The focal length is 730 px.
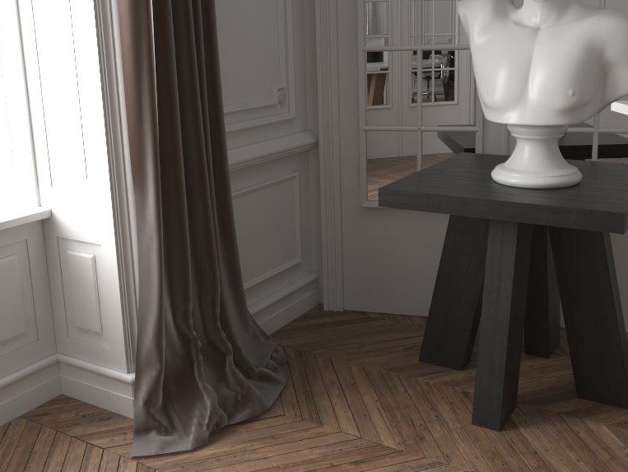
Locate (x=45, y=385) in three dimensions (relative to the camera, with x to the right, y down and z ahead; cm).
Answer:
(-94, 52, 261)

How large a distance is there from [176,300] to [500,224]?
1.08m

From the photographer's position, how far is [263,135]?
2.96 meters

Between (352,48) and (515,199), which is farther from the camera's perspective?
(352,48)

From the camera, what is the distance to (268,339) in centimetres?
287

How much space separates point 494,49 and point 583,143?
30.8 inches

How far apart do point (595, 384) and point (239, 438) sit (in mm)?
1198

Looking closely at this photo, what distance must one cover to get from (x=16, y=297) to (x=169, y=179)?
68cm

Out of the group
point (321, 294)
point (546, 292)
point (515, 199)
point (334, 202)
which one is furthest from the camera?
point (321, 294)

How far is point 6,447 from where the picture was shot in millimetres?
2348

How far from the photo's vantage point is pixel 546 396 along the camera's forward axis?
2.55 meters

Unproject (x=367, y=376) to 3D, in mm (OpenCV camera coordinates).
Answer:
(199, 518, 2741)

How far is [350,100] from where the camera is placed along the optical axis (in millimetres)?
3081

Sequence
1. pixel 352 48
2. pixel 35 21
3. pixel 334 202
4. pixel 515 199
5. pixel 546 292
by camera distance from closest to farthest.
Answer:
pixel 515 199
pixel 35 21
pixel 546 292
pixel 352 48
pixel 334 202

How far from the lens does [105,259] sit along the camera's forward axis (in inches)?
94.0

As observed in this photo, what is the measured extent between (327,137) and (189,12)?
1.03m

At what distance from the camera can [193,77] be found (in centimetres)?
230

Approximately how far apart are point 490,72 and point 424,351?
1101 mm

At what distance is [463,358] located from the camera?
107 inches

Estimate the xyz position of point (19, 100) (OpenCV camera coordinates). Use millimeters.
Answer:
(-983, -450, 2410)

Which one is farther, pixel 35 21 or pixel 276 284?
pixel 276 284

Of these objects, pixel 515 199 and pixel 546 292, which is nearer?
pixel 515 199

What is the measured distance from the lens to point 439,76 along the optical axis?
116 inches
